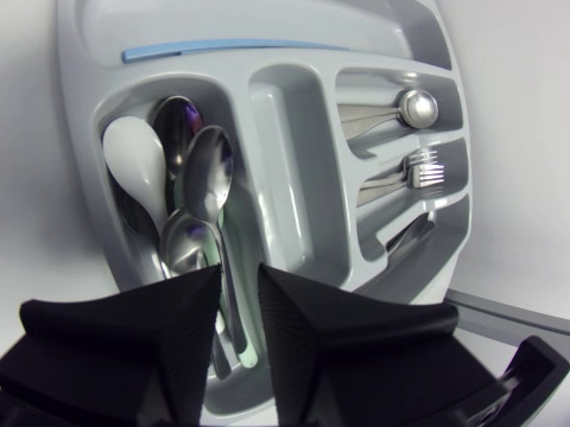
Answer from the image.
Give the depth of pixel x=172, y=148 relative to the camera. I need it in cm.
10.7
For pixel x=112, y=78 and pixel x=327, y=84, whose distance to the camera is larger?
pixel x=327, y=84
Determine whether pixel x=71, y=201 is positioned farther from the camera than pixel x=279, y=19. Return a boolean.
False
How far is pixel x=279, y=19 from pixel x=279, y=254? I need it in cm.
15.9
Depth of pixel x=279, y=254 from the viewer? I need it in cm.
12.8
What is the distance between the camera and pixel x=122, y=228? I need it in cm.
9.3
